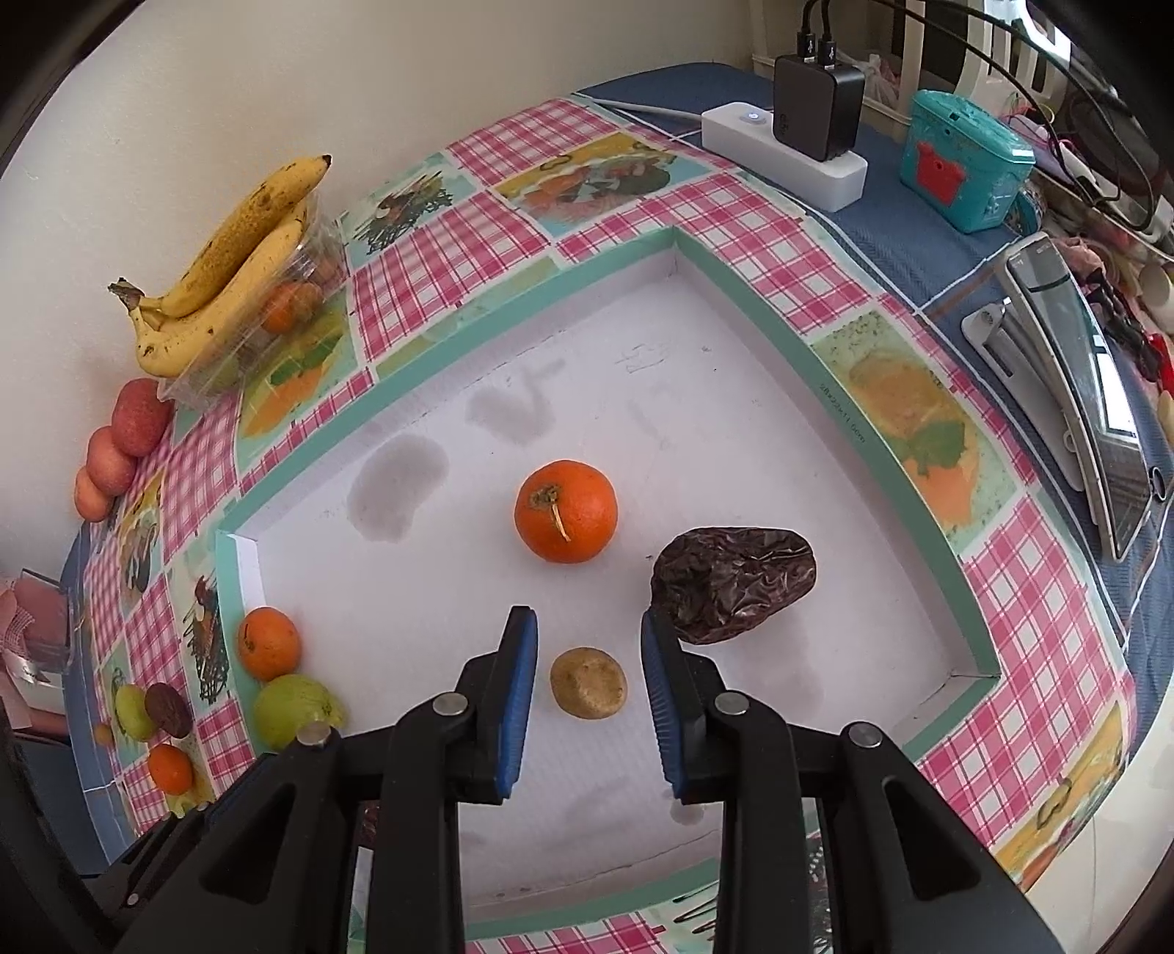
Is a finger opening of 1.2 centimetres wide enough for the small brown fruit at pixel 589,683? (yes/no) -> No
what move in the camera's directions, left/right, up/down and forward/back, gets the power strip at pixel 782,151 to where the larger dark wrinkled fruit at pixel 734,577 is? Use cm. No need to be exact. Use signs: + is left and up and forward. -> [8, -24, -7]
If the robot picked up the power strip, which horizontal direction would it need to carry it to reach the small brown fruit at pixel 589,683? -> left
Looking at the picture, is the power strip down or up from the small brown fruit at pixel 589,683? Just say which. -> up
